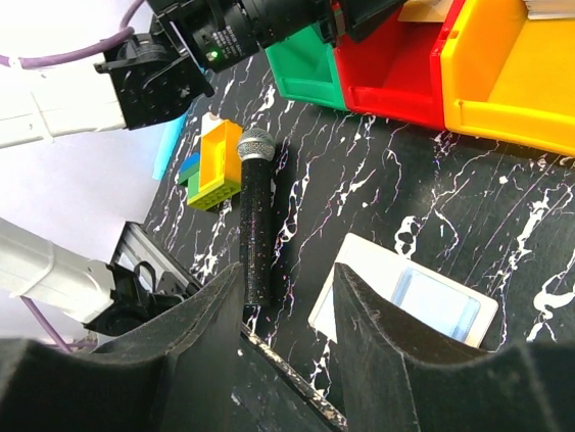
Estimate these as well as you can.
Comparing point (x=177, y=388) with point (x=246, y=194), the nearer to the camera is point (x=177, y=388).
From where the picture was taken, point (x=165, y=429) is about 2.4 in away.
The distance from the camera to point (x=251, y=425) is 18.1 in.
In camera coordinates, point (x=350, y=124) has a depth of 18.2 in.
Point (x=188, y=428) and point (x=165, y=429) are 0.5 in apart.
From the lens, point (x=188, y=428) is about 2.8 in away.
